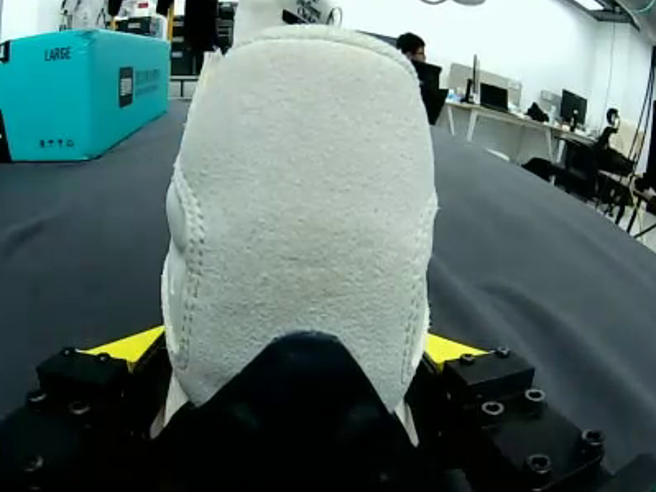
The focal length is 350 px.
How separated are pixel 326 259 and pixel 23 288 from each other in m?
0.183

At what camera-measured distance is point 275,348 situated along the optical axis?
63 mm

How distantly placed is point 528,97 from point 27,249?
4.483 m

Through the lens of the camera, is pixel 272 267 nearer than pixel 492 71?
Yes

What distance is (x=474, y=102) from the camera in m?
2.963

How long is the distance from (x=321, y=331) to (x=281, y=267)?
15 millimetres

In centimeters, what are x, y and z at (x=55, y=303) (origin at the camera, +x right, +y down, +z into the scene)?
(-13.7, 3.5, 13.6)

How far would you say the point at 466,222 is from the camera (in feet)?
0.989

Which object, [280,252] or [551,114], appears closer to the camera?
[280,252]

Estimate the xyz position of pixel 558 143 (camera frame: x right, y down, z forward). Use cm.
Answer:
(271.7, -105.8, 326.7)

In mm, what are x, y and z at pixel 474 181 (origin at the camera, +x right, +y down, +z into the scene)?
(196, -79, 428)

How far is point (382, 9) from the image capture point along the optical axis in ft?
8.884

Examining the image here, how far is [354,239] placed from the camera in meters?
0.062

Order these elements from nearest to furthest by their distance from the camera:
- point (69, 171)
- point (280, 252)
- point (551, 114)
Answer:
1. point (280, 252)
2. point (69, 171)
3. point (551, 114)

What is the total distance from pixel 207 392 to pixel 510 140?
164.79 inches

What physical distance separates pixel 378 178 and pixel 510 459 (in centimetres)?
5.9

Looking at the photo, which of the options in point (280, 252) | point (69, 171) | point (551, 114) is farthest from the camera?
point (551, 114)

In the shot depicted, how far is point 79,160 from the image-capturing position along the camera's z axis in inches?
12.49

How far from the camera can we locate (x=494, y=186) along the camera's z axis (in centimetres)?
41.9

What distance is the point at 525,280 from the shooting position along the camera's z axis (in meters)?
0.222

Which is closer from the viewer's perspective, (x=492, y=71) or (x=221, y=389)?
(x=221, y=389)

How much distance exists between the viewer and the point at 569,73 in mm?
3272

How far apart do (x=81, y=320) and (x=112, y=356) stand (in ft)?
0.271
